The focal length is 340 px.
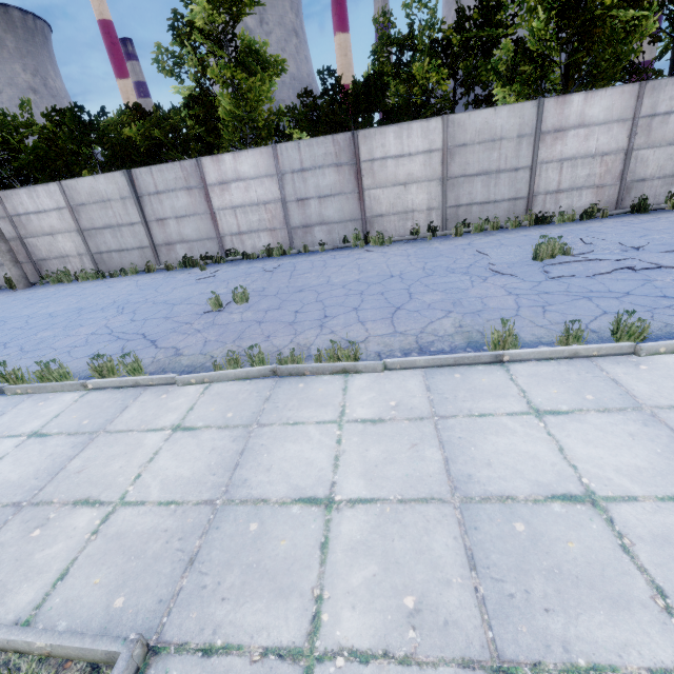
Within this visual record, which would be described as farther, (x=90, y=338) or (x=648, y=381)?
(x=90, y=338)

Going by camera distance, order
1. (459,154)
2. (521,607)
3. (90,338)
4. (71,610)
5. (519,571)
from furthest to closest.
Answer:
(459,154) > (90,338) > (71,610) > (519,571) > (521,607)

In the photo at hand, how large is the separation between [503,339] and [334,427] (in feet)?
8.43

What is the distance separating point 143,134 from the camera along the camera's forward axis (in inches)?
549

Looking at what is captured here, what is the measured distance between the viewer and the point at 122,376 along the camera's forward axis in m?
5.45

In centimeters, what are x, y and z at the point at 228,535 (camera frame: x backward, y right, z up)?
(-266, -86, -157)

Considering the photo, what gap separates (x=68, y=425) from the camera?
437 cm

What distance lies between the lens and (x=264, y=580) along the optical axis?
2314mm

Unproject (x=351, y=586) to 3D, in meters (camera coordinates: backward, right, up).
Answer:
(-2.21, 0.09, -1.63)

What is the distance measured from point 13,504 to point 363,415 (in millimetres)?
3549

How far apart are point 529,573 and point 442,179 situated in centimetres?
1203

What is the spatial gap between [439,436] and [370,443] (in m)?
0.68

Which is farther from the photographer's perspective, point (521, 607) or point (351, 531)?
point (351, 531)

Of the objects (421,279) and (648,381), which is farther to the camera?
(421,279)

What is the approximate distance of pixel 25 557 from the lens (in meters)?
2.73

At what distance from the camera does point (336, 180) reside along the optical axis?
39.8 feet

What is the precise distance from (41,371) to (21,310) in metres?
7.44

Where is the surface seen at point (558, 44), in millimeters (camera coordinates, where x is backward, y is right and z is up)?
(-11031, 7256, 9566)

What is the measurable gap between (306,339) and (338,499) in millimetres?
3268

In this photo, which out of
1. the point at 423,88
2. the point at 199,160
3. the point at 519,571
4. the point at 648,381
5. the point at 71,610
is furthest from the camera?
the point at 423,88

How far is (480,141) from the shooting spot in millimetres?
11102

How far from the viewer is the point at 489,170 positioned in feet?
37.6

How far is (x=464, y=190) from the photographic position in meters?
11.8
